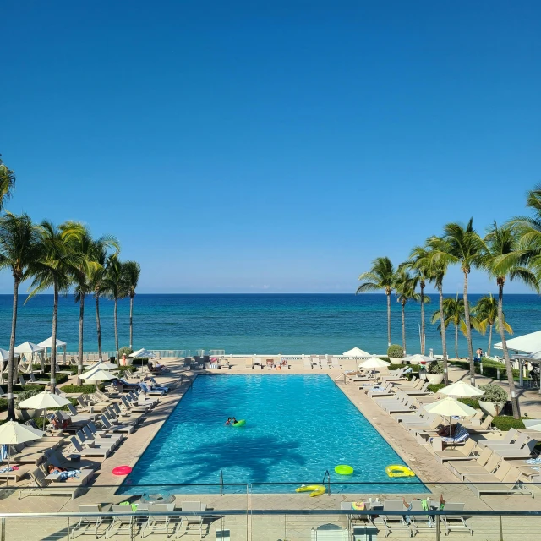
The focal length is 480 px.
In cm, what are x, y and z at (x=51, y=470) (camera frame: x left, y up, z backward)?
(616, -564, -1350)

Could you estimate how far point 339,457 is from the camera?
16.1 meters

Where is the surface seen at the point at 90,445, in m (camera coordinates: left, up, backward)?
(5.96, -5.82, -15.90)

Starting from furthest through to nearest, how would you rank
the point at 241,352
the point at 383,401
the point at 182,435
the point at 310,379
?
the point at 241,352, the point at 310,379, the point at 383,401, the point at 182,435

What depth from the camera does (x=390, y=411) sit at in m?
21.0

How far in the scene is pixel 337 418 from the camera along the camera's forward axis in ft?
70.5

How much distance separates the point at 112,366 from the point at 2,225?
1134 centimetres

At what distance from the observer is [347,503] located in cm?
1053

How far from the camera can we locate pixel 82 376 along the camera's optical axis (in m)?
23.4

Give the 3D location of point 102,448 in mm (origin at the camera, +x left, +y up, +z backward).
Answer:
(5516, -5849, -15742)

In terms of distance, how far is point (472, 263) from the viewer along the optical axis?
24594 millimetres

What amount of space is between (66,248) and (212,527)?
60.7 ft

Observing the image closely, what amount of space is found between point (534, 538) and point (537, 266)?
35.5 ft

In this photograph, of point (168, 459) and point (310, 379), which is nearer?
point (168, 459)

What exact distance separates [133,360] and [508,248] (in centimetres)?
2777

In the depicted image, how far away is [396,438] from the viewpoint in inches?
685

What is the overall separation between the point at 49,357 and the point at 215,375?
44.8 feet

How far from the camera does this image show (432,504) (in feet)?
33.3

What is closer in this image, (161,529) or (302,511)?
(302,511)

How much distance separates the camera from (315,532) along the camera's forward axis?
6.97 m

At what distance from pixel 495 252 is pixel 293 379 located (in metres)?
16.2

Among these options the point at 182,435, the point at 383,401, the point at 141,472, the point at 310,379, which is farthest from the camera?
the point at 310,379

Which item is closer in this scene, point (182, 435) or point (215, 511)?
point (215, 511)
